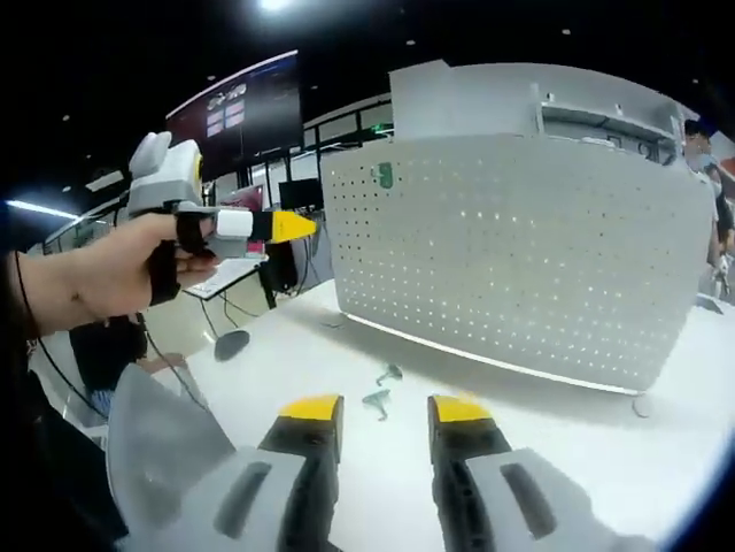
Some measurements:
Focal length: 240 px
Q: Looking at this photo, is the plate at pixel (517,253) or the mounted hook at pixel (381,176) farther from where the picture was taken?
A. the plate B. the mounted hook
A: B. the mounted hook
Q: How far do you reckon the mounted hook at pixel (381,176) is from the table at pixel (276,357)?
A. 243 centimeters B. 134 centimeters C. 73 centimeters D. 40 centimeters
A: D. 40 centimeters
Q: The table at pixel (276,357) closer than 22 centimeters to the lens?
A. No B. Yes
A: A. No
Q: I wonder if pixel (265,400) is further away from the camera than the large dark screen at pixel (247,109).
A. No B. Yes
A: A. No
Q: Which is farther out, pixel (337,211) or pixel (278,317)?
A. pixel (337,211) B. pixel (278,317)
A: B. pixel (278,317)
